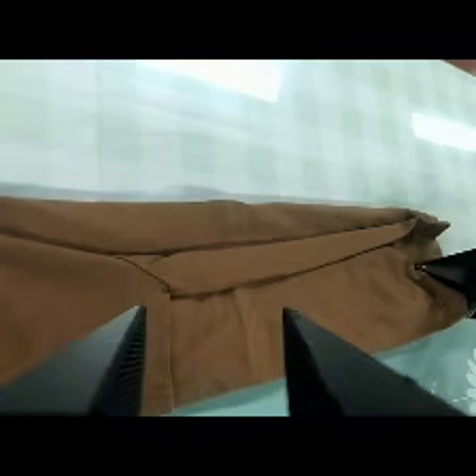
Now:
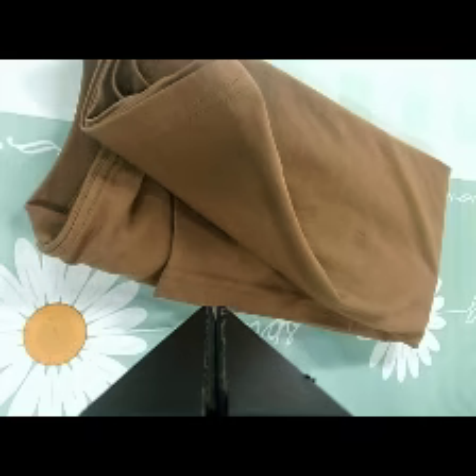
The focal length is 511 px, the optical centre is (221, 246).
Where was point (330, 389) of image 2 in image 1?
out of view
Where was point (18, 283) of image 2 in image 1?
out of view
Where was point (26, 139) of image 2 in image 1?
out of view
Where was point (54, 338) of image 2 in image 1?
out of view
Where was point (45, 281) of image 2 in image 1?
out of view
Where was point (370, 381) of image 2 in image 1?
out of view
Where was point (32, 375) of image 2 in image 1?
out of view
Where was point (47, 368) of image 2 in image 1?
out of view
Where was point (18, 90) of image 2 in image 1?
out of view
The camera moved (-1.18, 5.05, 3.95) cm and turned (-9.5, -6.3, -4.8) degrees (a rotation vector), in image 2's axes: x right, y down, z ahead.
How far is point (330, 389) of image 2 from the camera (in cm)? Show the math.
In image 1: out of view, so can't triangulate
Estimated depth ≈ 42.8 cm
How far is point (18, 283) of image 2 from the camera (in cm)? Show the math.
In image 1: out of view, so can't triangulate
Estimated depth ≈ 30.1 cm
